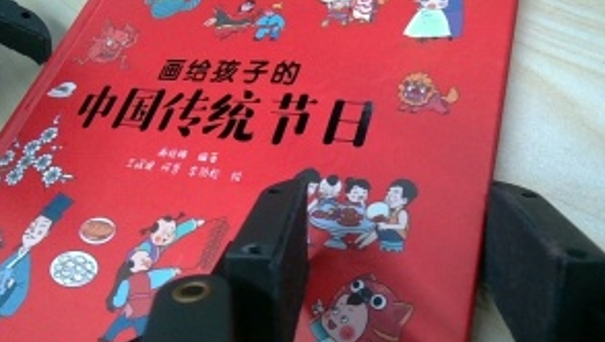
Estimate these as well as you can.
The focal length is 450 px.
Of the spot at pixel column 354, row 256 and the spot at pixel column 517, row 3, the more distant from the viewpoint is the spot at pixel column 517, row 3.
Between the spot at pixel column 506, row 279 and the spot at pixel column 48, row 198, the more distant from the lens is the spot at pixel column 48, row 198.
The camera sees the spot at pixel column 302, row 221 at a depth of 9 centimeters.
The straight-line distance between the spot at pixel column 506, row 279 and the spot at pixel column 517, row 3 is 9 centimeters.
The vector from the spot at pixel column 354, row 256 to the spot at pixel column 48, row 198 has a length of 11 centimeters.
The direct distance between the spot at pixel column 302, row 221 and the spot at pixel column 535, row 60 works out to 9 centimeters.
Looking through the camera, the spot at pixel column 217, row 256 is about 11 centimeters away.
